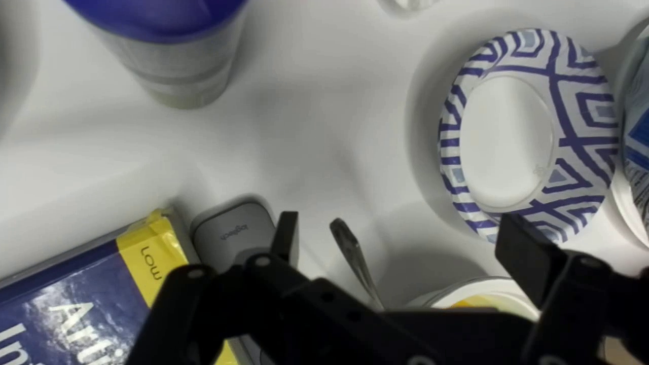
What's the depth of the rounded grey remote at pixel (227, 243) in this frame? A rough figure will do.
=> Looks like 22 cm.
What's the depth of the spot at pixel (76, 170) in this frame? A rough figure will do.
=> Looks like 20 cm.
What's the depth of the slim metal utensil at pixel (351, 248) in this frame? A rough figure will do.
=> Looks like 25 cm.
What's the depth of the spot at pixel (543, 256) in this frame? A rough figure will do.
=> Looks like 13 cm.
What's the depth of the spot at pixel (200, 208) in this frame? A rough figure will do.
=> Looks like 22 cm.
